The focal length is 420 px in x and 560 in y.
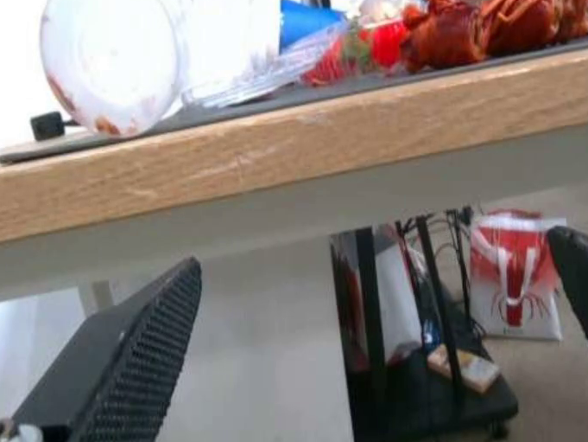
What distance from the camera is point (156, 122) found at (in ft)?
0.731

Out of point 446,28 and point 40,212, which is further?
point 446,28

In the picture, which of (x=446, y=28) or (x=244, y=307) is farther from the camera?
(x=244, y=307)

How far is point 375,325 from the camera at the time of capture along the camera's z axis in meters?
1.032

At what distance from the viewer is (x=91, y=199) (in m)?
0.178

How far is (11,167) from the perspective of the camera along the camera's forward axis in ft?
0.600

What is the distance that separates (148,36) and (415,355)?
1.194 meters

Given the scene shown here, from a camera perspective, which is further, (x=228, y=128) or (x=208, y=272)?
(x=208, y=272)

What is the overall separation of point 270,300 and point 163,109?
2.340 feet

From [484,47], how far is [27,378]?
3.375 feet

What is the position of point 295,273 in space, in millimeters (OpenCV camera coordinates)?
(8, 83, 882)

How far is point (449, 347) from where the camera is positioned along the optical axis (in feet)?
3.426

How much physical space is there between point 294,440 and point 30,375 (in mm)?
570

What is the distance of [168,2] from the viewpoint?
205mm

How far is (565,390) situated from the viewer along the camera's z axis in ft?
3.624

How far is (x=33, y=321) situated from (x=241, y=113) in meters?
0.887

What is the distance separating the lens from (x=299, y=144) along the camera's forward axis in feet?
0.555

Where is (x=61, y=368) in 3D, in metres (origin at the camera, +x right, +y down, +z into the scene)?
(-0.043, 0.021, 0.084)

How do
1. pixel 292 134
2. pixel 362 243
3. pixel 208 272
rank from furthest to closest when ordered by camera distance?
pixel 362 243 → pixel 208 272 → pixel 292 134

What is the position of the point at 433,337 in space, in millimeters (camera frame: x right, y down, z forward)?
(441, 275, 1279)

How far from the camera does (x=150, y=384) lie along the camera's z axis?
9.3cm

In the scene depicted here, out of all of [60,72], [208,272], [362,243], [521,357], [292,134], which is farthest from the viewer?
[521,357]

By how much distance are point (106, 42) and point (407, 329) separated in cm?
107.0
